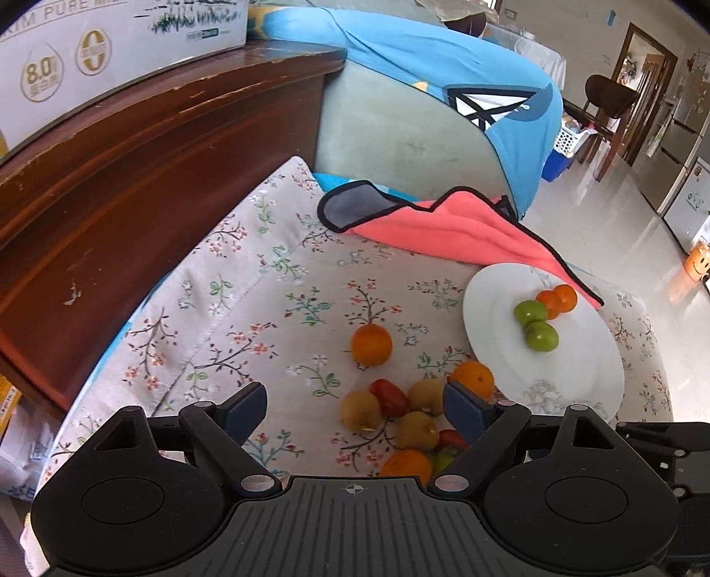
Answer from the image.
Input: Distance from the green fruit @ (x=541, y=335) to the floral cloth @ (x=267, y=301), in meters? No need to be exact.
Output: approx. 0.24m
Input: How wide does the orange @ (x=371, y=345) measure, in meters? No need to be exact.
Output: approx. 0.03m
